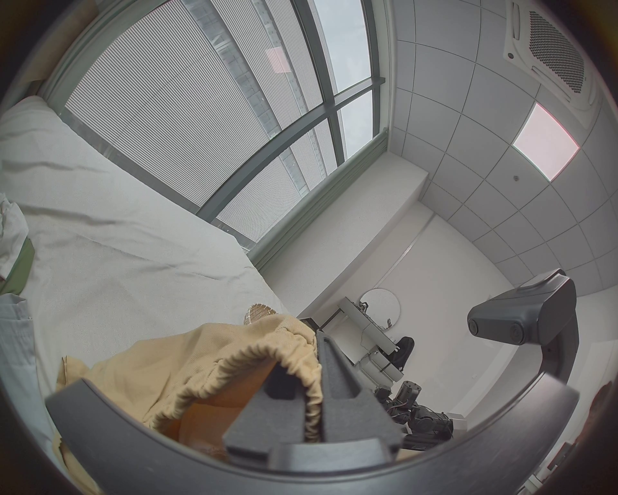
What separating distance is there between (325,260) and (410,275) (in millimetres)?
1460

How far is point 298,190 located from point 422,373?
320.4 centimetres

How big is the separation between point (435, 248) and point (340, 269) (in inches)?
71.06

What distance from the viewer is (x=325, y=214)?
225.8 cm

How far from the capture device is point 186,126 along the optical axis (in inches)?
31.38

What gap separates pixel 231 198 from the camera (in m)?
1.320

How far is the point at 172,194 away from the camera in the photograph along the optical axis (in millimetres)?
1023

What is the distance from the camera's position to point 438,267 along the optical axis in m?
2.284

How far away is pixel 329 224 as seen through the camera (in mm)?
2204

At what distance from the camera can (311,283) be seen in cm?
202.5

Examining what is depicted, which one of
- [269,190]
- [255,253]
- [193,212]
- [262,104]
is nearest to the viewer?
[262,104]

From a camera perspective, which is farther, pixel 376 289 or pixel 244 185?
pixel 376 289

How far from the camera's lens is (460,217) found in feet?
7.003

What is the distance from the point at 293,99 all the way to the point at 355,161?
116.6 cm

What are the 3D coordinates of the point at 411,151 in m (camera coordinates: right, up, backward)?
(1.519, 1.414, -2.024)

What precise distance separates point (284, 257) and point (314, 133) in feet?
4.986

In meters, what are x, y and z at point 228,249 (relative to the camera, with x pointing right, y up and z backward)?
(-0.620, -0.014, -1.207)

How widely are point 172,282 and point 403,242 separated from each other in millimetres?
2919

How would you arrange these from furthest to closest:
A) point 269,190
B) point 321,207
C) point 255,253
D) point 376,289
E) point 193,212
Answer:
point 376,289 > point 321,207 > point 255,253 > point 269,190 > point 193,212

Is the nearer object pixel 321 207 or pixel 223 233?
pixel 223 233

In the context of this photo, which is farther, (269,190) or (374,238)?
(374,238)

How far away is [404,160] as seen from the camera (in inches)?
88.37

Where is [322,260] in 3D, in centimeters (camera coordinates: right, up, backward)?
(17.6, -16.8, -208.2)
